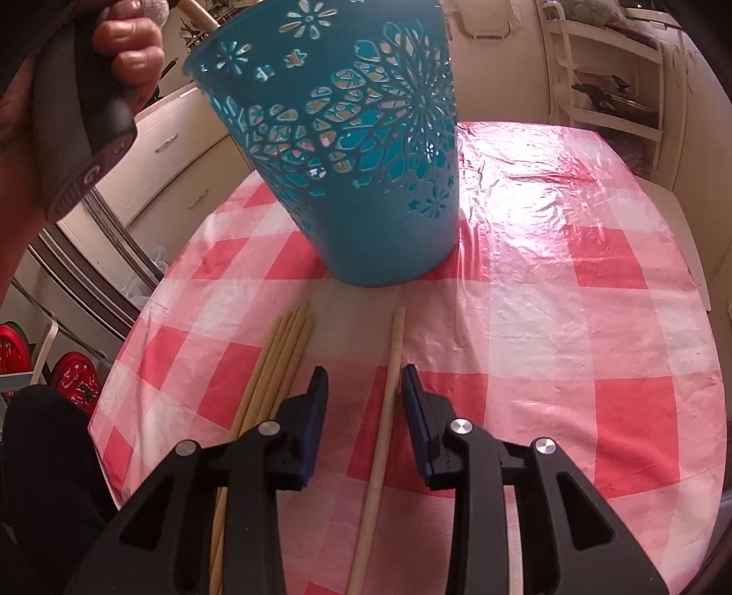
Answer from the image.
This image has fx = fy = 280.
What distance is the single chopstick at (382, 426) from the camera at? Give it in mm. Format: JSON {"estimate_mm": 117}
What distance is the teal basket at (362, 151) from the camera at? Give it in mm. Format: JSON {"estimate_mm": 98}
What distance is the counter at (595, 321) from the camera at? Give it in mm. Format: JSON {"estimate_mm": 111}
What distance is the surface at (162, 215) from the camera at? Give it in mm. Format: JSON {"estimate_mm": 921}
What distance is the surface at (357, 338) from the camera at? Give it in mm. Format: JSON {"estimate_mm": 152}
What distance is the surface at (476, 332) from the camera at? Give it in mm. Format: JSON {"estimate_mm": 132}
